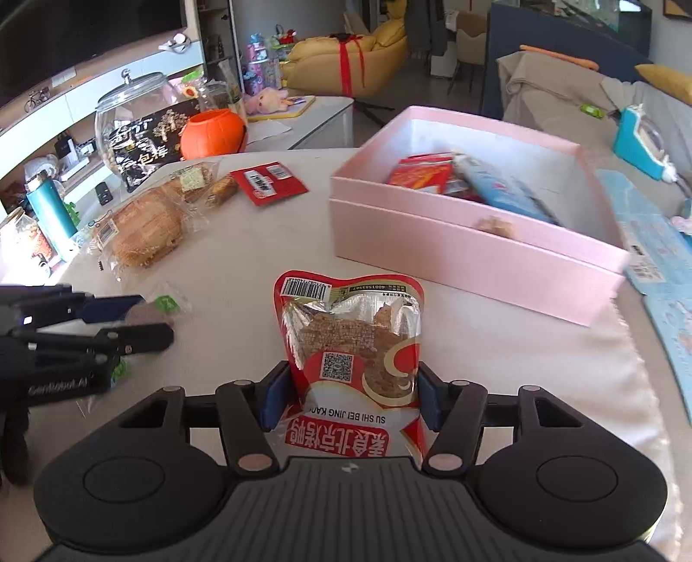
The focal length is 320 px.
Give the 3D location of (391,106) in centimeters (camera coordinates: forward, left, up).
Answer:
(215.3, -30.9, 139.4)

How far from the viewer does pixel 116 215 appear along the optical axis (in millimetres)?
244

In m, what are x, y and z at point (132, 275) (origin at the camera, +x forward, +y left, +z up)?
(0.243, 0.197, 0.014)

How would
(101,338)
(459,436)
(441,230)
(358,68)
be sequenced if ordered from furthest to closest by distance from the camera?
(358,68) > (441,230) > (101,338) > (459,436)

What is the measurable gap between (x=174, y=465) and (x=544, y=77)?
5.517 ft

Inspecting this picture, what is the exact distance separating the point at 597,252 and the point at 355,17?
14.520 feet

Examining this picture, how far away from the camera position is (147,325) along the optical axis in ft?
0.570

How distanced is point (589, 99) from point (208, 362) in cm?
170.0

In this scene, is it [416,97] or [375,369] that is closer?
[375,369]

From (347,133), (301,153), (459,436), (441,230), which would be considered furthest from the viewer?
(347,133)

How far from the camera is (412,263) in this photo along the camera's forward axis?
0.214 m

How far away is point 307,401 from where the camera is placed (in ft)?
0.373

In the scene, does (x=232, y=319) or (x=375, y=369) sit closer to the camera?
(x=375, y=369)

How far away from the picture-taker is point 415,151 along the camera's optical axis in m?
0.343

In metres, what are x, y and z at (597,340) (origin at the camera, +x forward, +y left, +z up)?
(0.172, -0.168, -0.033)

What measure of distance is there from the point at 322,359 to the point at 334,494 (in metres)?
0.071

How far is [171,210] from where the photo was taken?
25.3cm

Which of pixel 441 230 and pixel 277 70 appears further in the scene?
pixel 277 70

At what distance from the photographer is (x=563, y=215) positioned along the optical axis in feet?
0.891

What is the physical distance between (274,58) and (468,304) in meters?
3.512

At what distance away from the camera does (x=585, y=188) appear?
227mm

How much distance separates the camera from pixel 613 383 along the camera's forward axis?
0.148 m

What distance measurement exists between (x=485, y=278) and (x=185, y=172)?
0.307 m
